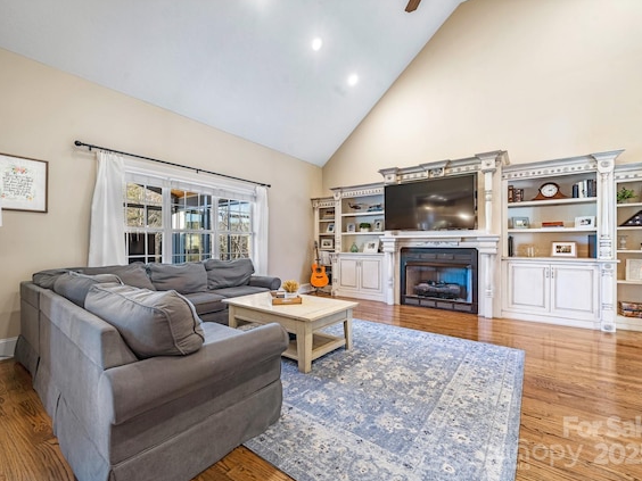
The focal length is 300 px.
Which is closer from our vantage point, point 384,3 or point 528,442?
point 528,442

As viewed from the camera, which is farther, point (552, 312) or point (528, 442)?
point (552, 312)

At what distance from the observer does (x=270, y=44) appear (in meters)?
3.89

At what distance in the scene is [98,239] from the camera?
328cm

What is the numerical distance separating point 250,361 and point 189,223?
11.0 feet

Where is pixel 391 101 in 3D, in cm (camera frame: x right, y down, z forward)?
(132, -263, 575)

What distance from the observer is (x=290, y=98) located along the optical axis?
475cm

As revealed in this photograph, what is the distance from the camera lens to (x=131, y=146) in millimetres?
3643

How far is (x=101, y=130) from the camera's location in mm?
3386

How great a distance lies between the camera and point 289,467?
1443 millimetres

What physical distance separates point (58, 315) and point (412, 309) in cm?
429

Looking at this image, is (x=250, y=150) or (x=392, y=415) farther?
(x=250, y=150)

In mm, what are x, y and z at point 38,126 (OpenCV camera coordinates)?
(-2795, -1123, 2939)

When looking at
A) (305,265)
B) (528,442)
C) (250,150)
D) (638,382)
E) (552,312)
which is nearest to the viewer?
(528,442)

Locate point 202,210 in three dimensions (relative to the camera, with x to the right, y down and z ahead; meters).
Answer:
(-1.80, -0.45, 4.55)

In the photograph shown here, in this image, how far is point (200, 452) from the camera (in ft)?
4.58

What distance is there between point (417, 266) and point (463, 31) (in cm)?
399

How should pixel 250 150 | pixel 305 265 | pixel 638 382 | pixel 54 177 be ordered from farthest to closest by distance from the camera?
pixel 305 265 → pixel 250 150 → pixel 54 177 → pixel 638 382

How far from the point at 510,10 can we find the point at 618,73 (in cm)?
180

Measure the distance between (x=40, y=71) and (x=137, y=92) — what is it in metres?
0.88

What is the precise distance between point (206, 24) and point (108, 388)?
3.76 metres

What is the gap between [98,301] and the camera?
1.48 metres

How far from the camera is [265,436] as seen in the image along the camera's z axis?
1.68 meters
